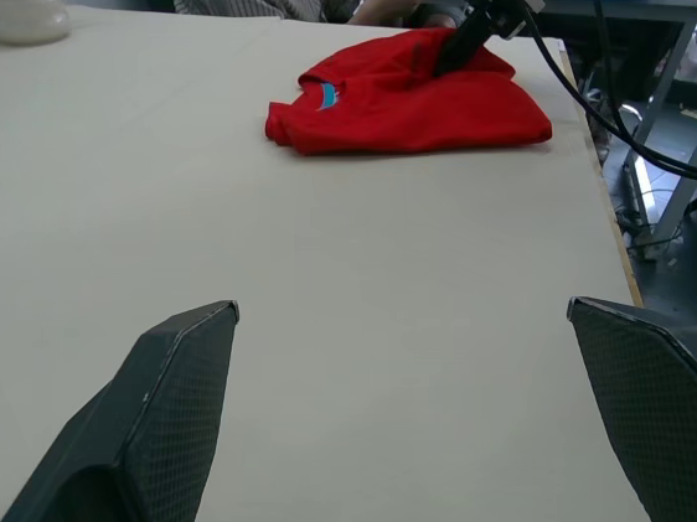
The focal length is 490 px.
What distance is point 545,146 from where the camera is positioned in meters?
0.395

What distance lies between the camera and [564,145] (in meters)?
0.397

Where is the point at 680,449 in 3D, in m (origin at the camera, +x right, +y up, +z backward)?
(0.047, -0.027, -0.067)

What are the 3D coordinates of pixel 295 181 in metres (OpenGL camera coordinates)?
(-0.038, 0.056, -0.347)

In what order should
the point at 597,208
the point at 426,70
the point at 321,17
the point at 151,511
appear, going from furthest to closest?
the point at 321,17, the point at 426,70, the point at 597,208, the point at 151,511

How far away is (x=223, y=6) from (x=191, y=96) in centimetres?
59.4

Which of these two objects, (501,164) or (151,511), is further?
(501,164)

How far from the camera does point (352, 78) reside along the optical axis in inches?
18.09

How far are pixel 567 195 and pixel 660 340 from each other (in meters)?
0.291

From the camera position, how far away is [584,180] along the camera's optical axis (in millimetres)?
354

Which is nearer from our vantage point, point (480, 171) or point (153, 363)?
point (153, 363)

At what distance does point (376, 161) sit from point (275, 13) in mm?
712

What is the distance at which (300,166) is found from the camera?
36.5 cm

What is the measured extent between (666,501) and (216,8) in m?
1.101

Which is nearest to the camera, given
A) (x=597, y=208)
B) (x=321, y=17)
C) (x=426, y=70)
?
(x=597, y=208)

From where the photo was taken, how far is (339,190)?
337 millimetres

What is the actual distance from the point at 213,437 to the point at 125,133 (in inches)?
15.84

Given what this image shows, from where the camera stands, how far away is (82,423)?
60 millimetres

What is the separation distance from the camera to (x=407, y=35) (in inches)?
19.27

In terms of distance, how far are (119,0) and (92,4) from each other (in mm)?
61

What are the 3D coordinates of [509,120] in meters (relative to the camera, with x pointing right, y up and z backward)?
(0.130, 0.114, -0.397)

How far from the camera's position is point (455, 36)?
0.459 m

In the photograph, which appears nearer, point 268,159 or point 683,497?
point 683,497
